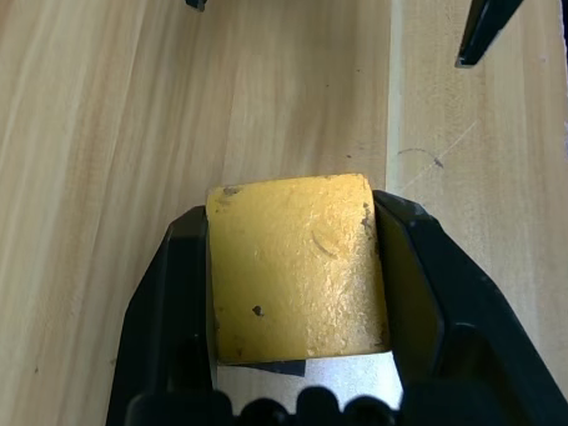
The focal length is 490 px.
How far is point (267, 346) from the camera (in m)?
0.115
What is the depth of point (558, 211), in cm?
23.7
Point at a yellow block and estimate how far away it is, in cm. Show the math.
Pixel: (295, 262)
Opposite edges: (288, 180), (304, 357)
Size in the image = sqrt((304 - 288)**2 + (357 - 180)**2) = 178 px
Actual size ~ 4.2 cm
Distance from the camera = focal length * actual size / size in the image = 490 * 4.2 / 178 = 11.6 cm
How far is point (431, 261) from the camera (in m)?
0.094
